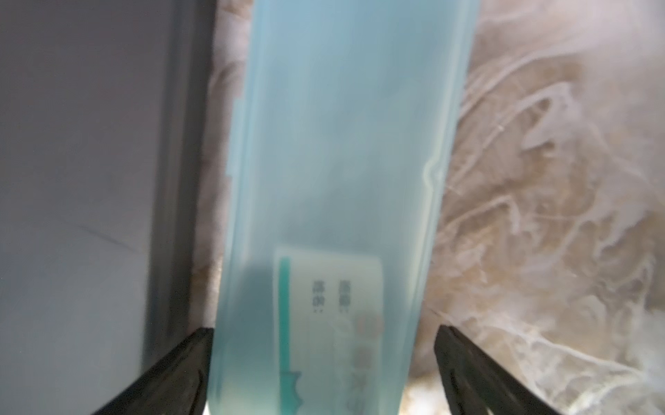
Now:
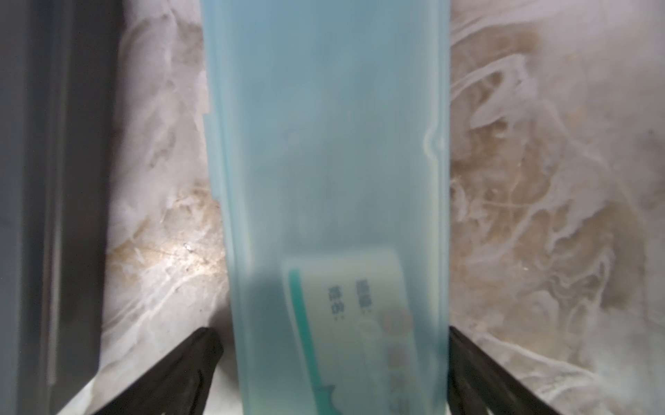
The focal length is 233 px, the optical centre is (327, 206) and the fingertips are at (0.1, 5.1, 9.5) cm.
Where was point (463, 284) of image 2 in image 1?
[518, 292]
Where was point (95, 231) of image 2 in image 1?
[188, 255]
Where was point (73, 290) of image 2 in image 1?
[176, 309]
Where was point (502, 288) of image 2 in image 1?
[553, 294]
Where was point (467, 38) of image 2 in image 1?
[517, 70]
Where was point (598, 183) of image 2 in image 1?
[639, 195]
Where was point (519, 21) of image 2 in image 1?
[565, 53]
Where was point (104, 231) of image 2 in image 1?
[191, 253]
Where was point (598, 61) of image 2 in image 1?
[635, 85]
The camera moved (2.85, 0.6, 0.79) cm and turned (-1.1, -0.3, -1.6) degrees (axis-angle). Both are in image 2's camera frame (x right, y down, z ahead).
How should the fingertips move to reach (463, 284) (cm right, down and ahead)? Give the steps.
In image 1: (518, 292)
Lens distortion: small
With the camera's turn undone = (518, 292) rotated by (1.1, 0.3, 1.6) degrees = (516, 293)
Shift in x = 516 - 463 = 53 px
Pixels from centre = 516 - 327 = 189 px
Depth = (focal length · move right - pixels from centre · move ahead) / shift = (233 · 2.85 - 189 · 0.79) / 53 = (664.05 - 149.31) / 53 = 514.74 / 53 = 9.7 cm
Right of the camera ≈ 5.7 cm
Down from the camera ≈ 3.0 cm
Offset = (right, down, depth) - fingertips = (5.7, 3.0, 9.7) - (0.1, 5.1, 9.5) = (5.6, -2.1, 0.2) cm
Between the fingers? no
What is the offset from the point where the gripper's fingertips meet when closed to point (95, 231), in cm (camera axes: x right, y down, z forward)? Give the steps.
In image 1: (188, 255)
Lens distortion: small
With the camera's turn undone = (188, 255) rotated by (1.1, 0.3, 1.6) degrees = (189, 246)
Shift in x = 189 - 95 = 94 px
Pixels from centre = 189 - 327 = -138 px
Depth = (focal length · move right - pixels from centre · move ahead) / shift = (233 · 2.85 - (-138) · 0.79) / 94 = (664.05 - (-109.02)) / 94 = 773.07 / 94 = 8.2 cm
Right of the camera = (x - centre x) · depth / focal length = (95 - 327) · 8.2 / 233 = -8.2 cm
Down from the camera = (y - centre y) · depth / focal length = (231 - 206) · 8.2 / 233 = 0.9 cm
Offset = (right, down, depth) - fingertips = (-8.2, 0.9, 8.2) - (0.1, 5.1, 9.5) = (-8.3, -4.2, -1.3) cm
Between the fingers? no
